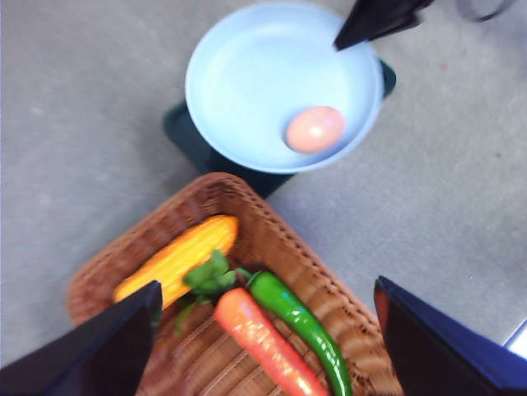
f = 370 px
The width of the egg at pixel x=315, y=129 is 5.2 cm.
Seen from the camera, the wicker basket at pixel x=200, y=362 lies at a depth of 36.2 cm.
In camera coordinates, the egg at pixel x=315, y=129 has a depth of 34.3 cm.
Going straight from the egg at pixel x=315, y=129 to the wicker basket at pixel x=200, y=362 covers 24.7 cm.
